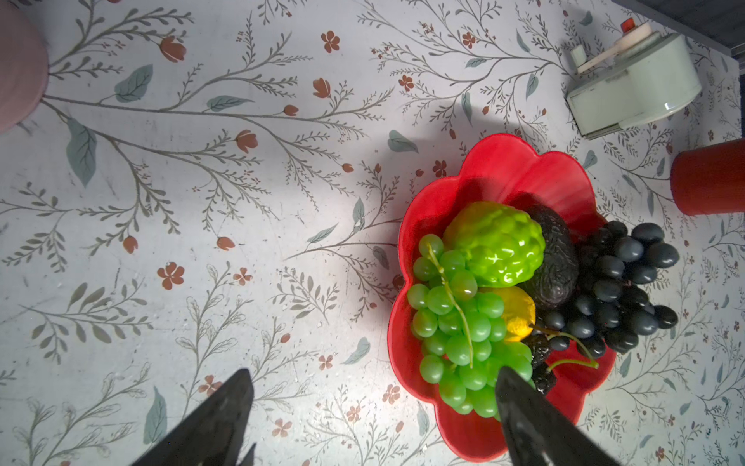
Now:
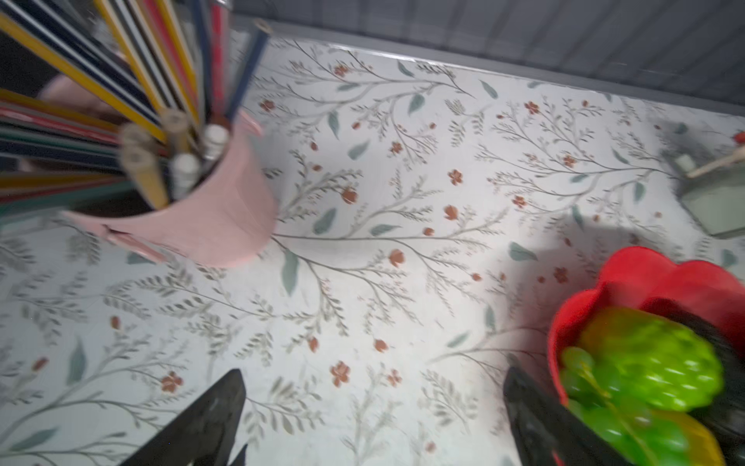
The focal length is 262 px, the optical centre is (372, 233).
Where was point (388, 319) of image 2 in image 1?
[235, 213]
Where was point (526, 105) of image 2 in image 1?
out of view
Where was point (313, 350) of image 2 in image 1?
[130, 250]
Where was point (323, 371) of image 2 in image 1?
[147, 274]
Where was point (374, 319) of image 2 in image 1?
[215, 213]
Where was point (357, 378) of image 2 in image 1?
[195, 279]
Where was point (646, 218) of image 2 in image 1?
[532, 114]
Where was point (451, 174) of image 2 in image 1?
[324, 36]
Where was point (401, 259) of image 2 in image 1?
[252, 142]
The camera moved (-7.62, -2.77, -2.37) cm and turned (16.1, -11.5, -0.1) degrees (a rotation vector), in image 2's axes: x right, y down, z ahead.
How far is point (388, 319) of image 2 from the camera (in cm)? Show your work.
Same point in image 1: (235, 213)
Lens distortion: small
Corrected for the turn = (235, 213) rotated by (-16.1, 11.5, 0.1) degrees = (295, 286)
Shift in x = 295 − 388 = -93 px
Pixels from centre = 295 − 372 = -77 px
Depth = (focal length × move right − pixels from centre × move ahead) / shift = (262 × (-7.62) − (-77) × (-2.37)) / (-93) = (-1996.44 − 182.49) / (-93) = -2178.93 / (-93) = 23.4 cm
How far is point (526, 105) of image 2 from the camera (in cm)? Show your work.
Same point in image 1: out of view, so can't triangulate
Depth ≈ 32.5 cm
